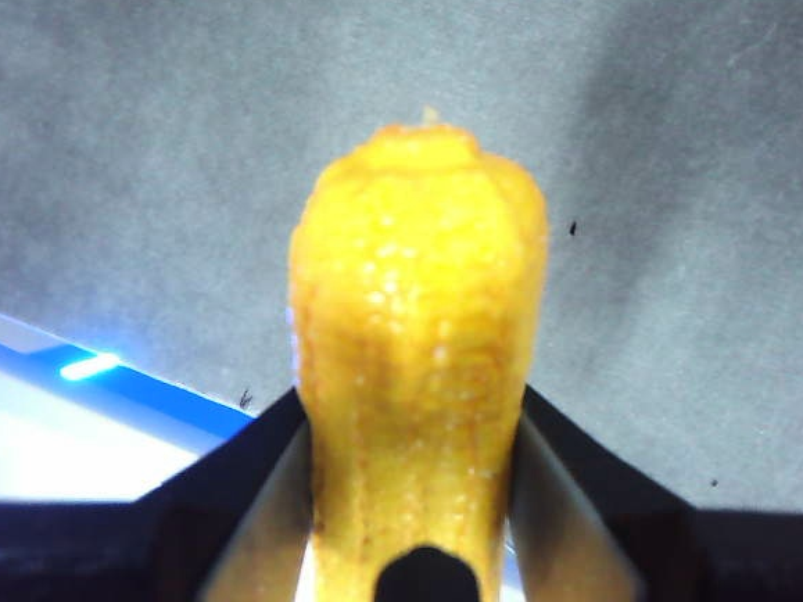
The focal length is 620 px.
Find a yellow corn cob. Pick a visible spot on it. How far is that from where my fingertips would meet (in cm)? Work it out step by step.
Where the fingertips would meet: pixel (418, 387), depth: about 13.4 cm
Yellow corn cob: pixel (418, 242), depth: about 9.3 cm
Forward = object depth - fingertip depth = 9.3 - 13.4 = -4.1 cm
Right of the fingertips: about 0.0 cm
Down from the fingertips: about -3.0 cm
Straight-line distance = sqrt(forward^2 + right^2 + down^2) = sqrt((-4.1)^2 + 0.0^2 + (-3.0)^2) = 5.1 cm
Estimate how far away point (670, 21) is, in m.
0.249
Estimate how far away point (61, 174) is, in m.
0.278
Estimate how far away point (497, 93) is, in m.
0.258
